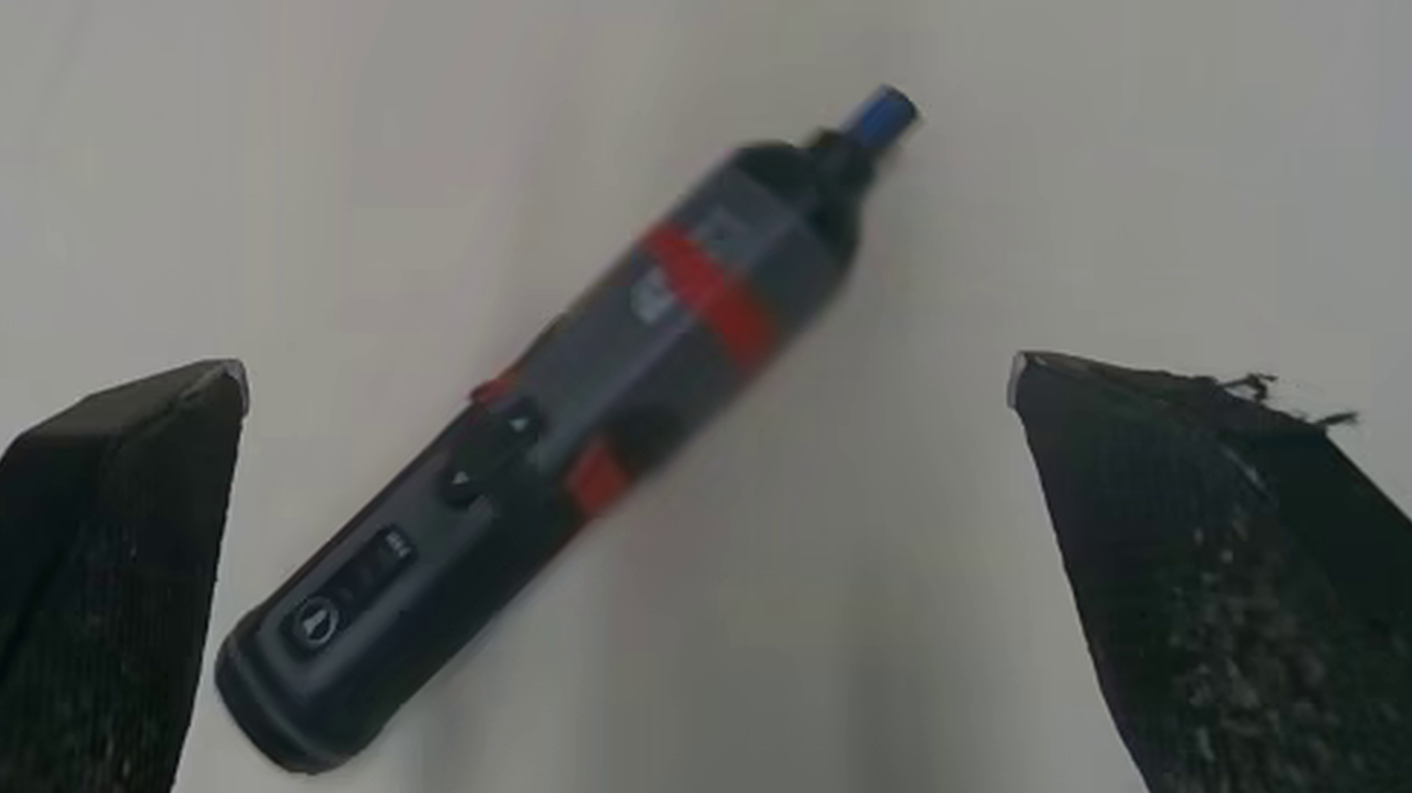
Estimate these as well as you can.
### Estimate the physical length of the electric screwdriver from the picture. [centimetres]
17.4 cm

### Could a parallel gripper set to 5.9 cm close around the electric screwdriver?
yes

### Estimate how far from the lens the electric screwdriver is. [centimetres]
21.2 cm

